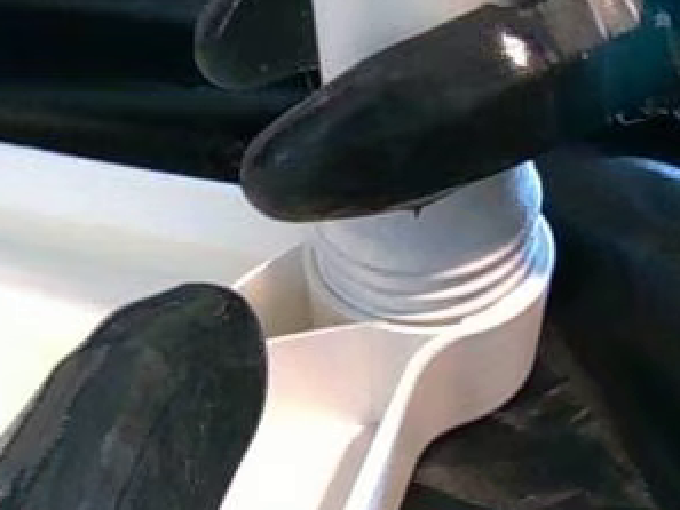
Is the point at (19,280) at a shallower depth than the point at (509,131)? Write 1 for yes and 0 for no.

0

What depth would a depth sensor at the camera report for the point at (140,383)? A rough figure will do.

Approx. 8 cm

Which of the two, the point at (614,163) or the point at (662,76), is further from the camera?

The point at (614,163)

Distance from camera to the point at (303,303) minus distance to the point at (342,161): what is it? A rough figure will do.

Approx. 6 cm

